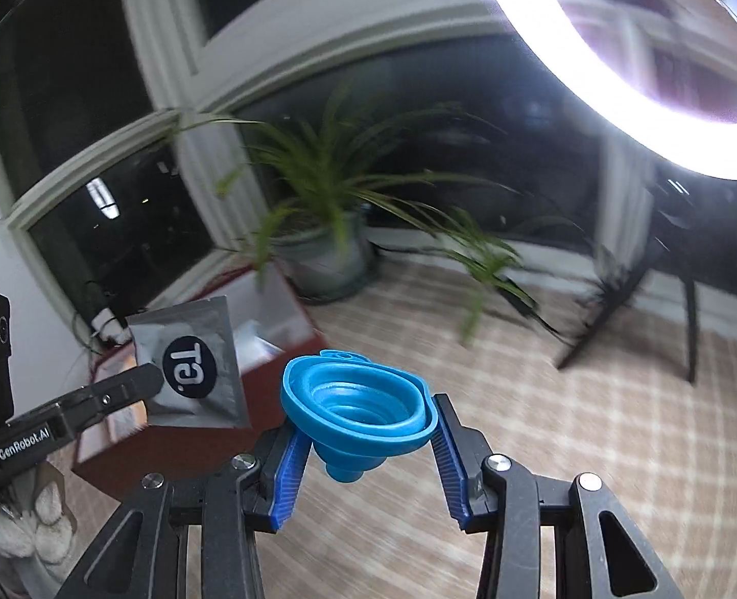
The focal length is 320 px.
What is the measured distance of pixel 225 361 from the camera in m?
0.15

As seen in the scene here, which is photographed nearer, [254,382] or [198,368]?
[198,368]

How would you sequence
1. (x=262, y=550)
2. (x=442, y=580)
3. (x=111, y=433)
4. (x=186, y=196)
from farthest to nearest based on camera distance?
(x=186, y=196)
(x=111, y=433)
(x=262, y=550)
(x=442, y=580)

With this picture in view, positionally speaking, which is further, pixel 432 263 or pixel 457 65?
pixel 432 263

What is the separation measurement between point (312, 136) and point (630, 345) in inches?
17.37

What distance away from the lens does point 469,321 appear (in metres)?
0.32

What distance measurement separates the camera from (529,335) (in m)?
0.31

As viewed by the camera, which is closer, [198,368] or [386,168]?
[198,368]

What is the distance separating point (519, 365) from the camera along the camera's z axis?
0.923 feet

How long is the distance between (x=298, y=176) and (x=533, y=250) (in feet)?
1.08

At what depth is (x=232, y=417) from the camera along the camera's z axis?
0.512 feet

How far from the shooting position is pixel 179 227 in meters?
0.60

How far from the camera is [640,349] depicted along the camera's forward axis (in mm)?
243

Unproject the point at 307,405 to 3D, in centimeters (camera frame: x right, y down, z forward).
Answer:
(-1.9, 3.2, 9.0)

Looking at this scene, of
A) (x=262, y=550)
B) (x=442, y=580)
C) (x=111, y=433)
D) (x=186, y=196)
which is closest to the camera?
(x=442, y=580)

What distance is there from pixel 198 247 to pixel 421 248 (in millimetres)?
506

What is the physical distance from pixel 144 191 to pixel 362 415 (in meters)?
0.66

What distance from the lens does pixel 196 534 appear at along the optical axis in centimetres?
20.6

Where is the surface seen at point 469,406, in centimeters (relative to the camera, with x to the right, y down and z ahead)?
(9.2, 9.5, 26.4)

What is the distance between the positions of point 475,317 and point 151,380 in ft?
0.94

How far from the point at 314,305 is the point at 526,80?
0.40 metres

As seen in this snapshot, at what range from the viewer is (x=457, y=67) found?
289 millimetres

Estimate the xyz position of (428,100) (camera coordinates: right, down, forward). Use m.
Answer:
(0.075, -0.253, 0.338)
